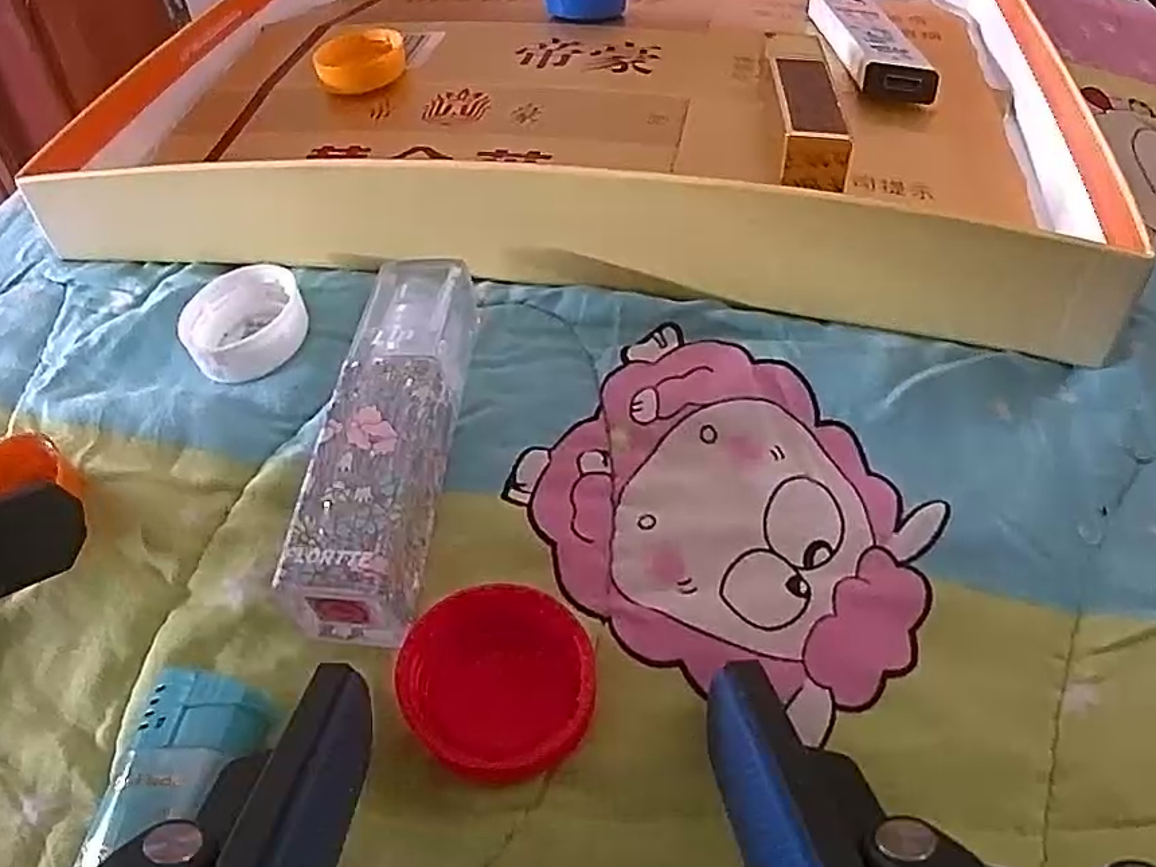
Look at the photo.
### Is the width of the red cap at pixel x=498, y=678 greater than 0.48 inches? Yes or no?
yes

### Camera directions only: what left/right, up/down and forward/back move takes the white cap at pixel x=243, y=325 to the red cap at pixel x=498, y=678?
2.6 inches to the right, then 2.7 inches down, then 2.5 inches back

